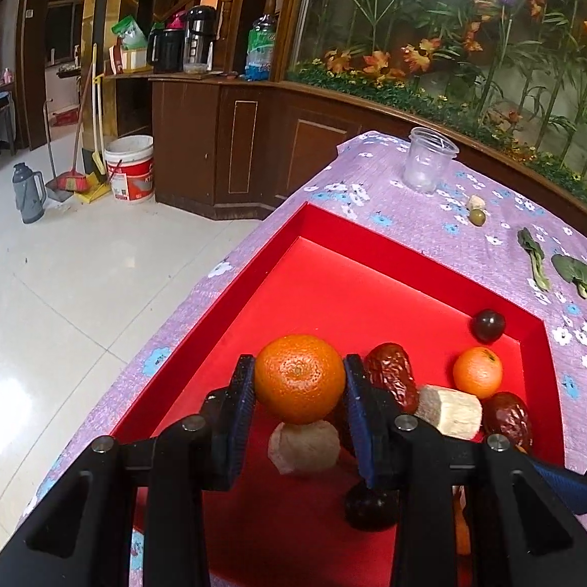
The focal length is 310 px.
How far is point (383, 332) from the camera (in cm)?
20.5
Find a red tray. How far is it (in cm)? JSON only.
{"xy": [330, 278], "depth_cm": 23.0}
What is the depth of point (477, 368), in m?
0.166
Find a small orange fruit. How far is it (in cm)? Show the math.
Pixel: (300, 376)
Edge pixels: (254, 379), (344, 379)
Span in the image = 344 − 254 = 90 px
Actual span ≈ 3.2 cm
Distance = focal length × actual span ÷ span in the image = 310 × 3.2 ÷ 90 = 11.0 cm
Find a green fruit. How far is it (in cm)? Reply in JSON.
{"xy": [476, 214], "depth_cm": 38.1}
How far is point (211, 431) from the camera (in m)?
0.075
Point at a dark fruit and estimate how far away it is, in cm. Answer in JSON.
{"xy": [487, 326], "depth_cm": 21.1}
